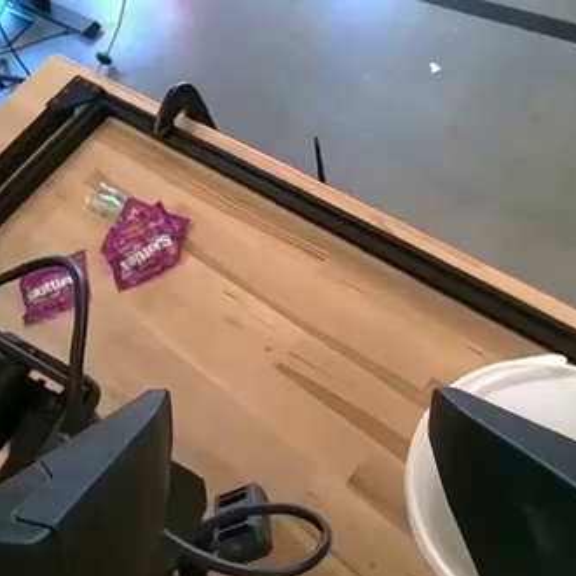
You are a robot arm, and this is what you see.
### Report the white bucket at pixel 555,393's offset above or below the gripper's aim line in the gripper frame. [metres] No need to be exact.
Shift 0.11 metres down.

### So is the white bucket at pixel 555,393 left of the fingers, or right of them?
I'm going with right.

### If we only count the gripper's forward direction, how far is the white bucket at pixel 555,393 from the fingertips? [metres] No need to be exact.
Approx. 0.20 metres.

